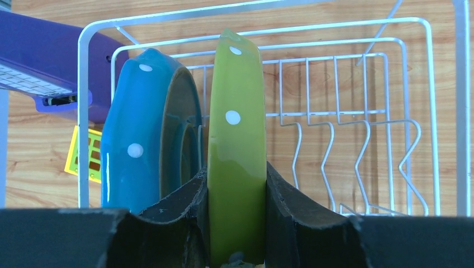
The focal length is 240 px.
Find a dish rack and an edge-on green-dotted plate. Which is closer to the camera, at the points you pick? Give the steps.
Dish rack: at (114, 24), depth ≈ 21.9 cm
Edge-on green-dotted plate: at (237, 145), depth ≈ 10.5 cm
Depths: 10.5 < 21.9
Closer: edge-on green-dotted plate
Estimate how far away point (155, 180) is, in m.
0.126
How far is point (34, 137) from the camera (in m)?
0.368
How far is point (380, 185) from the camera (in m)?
0.271
